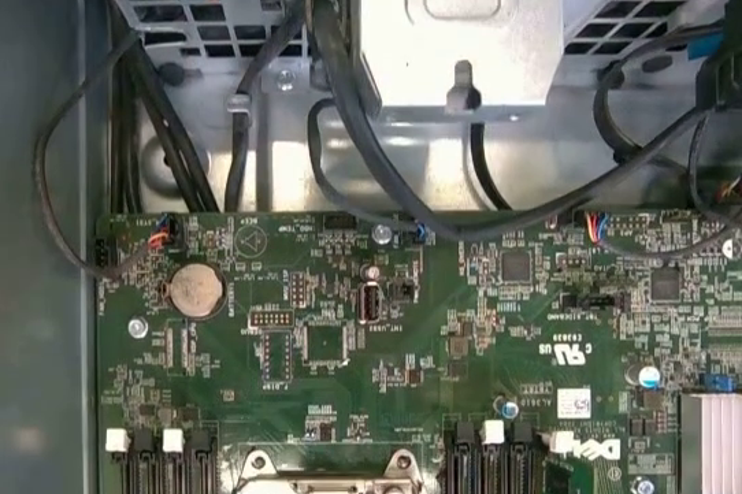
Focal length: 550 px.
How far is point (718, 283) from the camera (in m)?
0.208
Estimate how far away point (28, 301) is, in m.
0.163
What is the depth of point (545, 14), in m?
0.127
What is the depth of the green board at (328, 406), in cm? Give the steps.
Actual size ≈ 22.4 cm
Edges: (101, 395), (678, 424)
Size in the image = √((678 - 101)² + (424 - 395)²) = 578 px
Depth = focal length · actual size / size in the image = 550 · 22.4 / 578 = 21.3 cm
